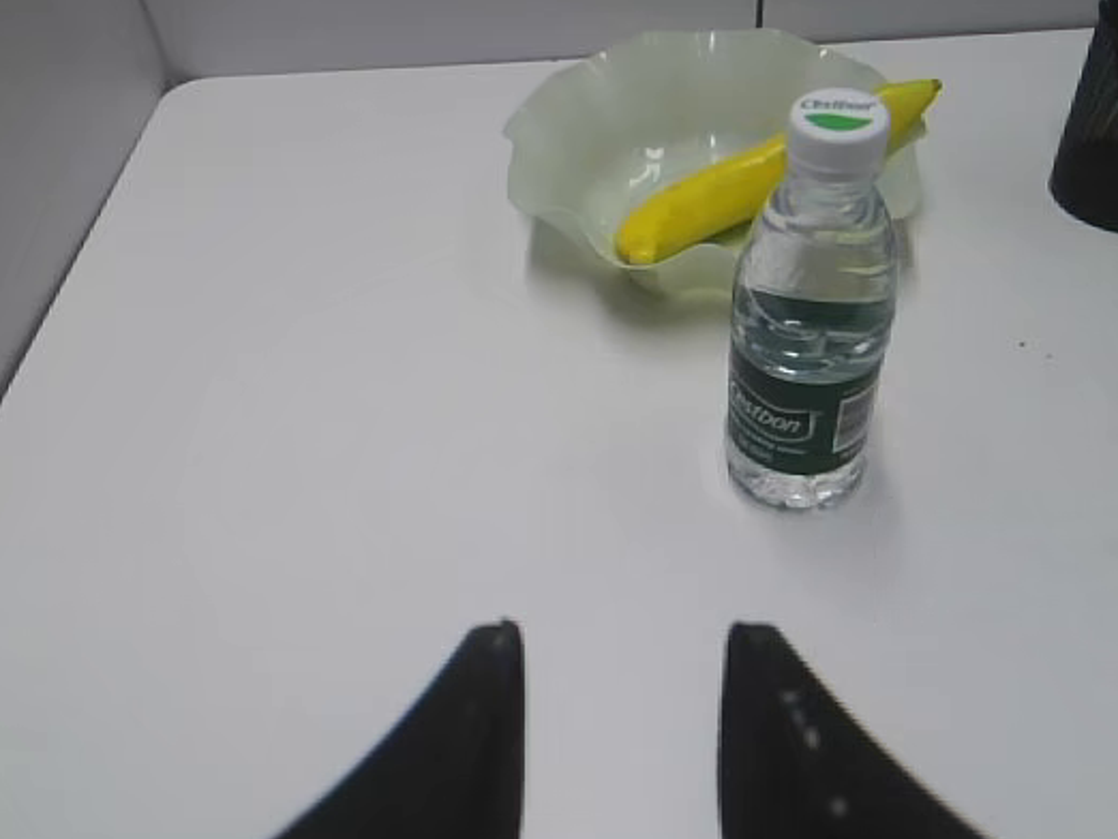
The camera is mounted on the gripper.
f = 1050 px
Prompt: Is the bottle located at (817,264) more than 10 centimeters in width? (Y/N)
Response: N

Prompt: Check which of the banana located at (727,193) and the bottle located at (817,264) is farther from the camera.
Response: The banana

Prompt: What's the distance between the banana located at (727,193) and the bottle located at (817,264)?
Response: Approximately 199 millimeters

